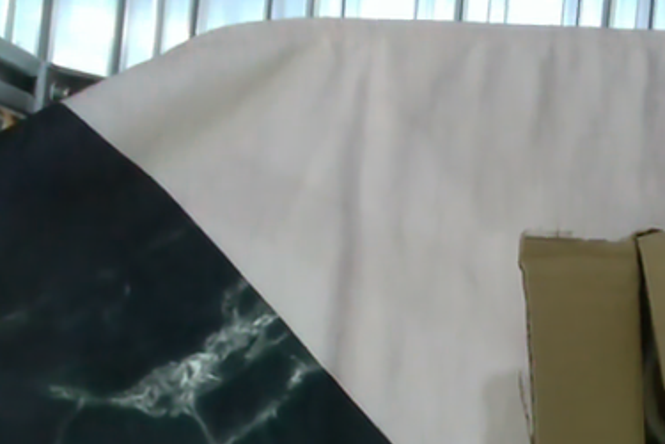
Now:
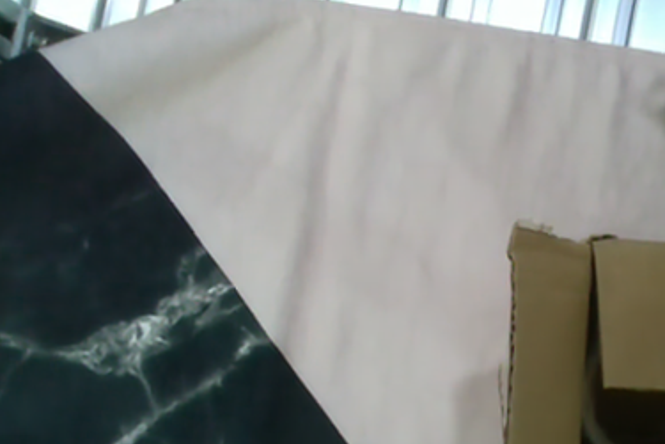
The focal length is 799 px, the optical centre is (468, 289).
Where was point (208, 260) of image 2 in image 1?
[251, 292]
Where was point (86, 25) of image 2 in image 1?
[104, 71]
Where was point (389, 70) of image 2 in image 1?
[411, 81]
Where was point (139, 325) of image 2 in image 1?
[189, 364]
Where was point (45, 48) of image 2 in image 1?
[67, 99]
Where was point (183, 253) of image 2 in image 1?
[226, 287]
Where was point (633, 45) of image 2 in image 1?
[658, 27]
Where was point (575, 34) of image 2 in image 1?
[597, 22]
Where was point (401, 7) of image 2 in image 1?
[417, 16]
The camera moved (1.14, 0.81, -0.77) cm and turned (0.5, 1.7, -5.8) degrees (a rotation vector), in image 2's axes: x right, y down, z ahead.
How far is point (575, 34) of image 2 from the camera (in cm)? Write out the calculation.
In image 1: (597, 22)
Lens distortion: small
Without the rotation = (597, 22) rotated by (-0.5, -1.7, 5.8) degrees = (598, 44)
Parallax in x = 598 - 575 = 23 px
Pixels from centre = 598 - 468 = 130 px
Depth = (focal length * move right - pixels from centre * move ahead) / parallax = (799 * 1.14 - 130 * (-0.77)) / 23 = (910.86 - (-100.1)) / 23 = 1010.96 / 23 = 44.0 cm
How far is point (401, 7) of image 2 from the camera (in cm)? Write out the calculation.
In image 1: (417, 16)
Lens distortion: small
Without the rotation = (417, 16) rotated by (-0.5, -1.7, 5.8) degrees = (421, 18)
Parallax in x = 421 - 401 = 20 px
Pixels from centre = 421 - 468 = -47 px
Depth = (focal length * move right - pixels from centre * move ahead) / parallax = (799 * 1.14 - (-47) * (-0.77)) / 20 = (910.86 - 36.19) / 20 = 874.67 / 20 = 43.7 cm
